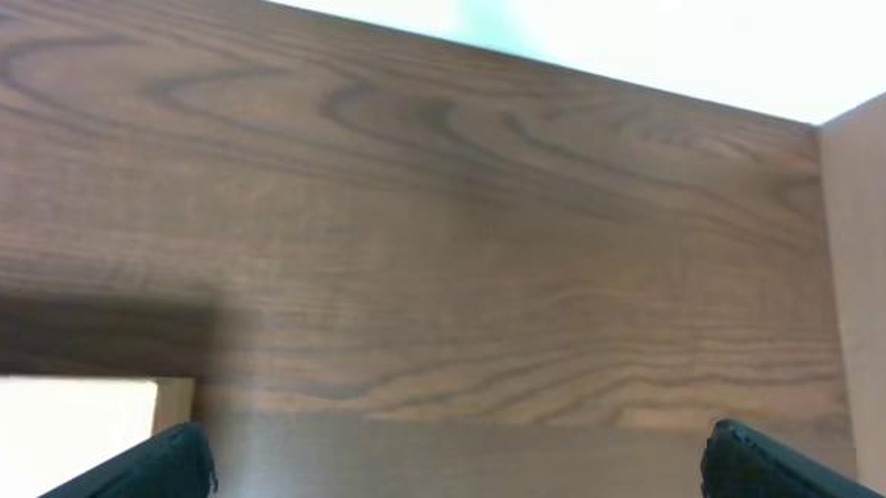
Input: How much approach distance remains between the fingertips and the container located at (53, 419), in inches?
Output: 5.2
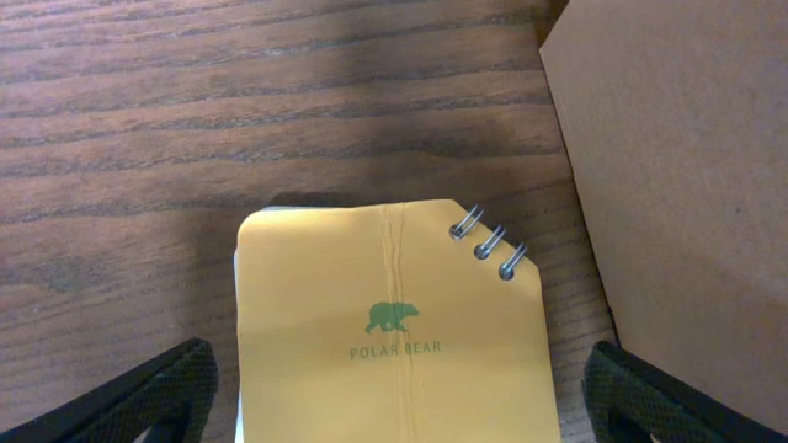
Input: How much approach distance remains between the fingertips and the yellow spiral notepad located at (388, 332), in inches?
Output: 0.4
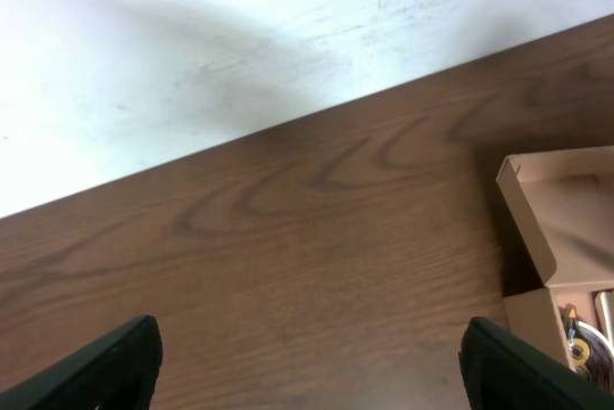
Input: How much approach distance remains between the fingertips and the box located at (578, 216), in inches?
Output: 11.8
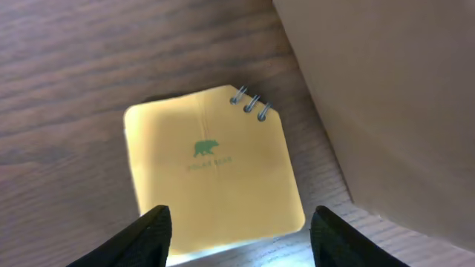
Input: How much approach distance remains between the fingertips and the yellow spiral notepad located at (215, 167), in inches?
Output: 1.2
